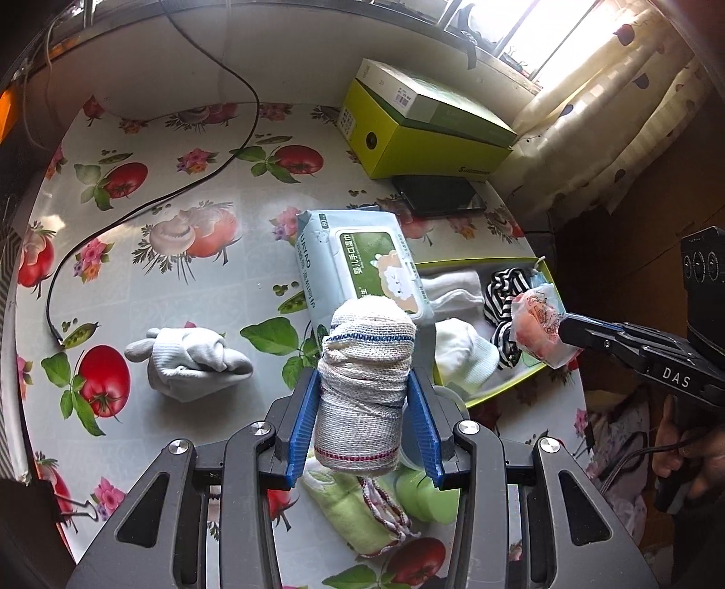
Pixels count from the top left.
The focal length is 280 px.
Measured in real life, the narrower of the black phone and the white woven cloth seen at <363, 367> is the white woven cloth.
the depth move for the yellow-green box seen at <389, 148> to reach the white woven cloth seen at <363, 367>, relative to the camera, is closer
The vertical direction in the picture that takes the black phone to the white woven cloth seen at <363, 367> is down.
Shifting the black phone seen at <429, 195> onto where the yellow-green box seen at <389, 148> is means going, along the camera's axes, 6.4 cm left, 4.0 cm up and 6.2 cm back.
